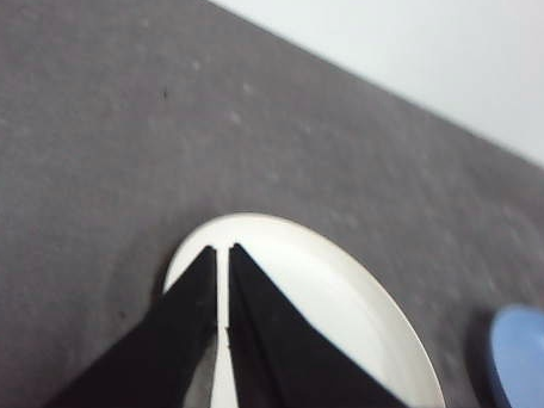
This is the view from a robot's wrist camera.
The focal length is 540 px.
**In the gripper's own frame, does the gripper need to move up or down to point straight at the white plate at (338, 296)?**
down

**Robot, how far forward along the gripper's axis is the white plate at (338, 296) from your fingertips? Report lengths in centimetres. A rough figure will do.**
roughly 23 centimetres

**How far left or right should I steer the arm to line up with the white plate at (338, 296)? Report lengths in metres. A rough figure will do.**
right 0.08 metres

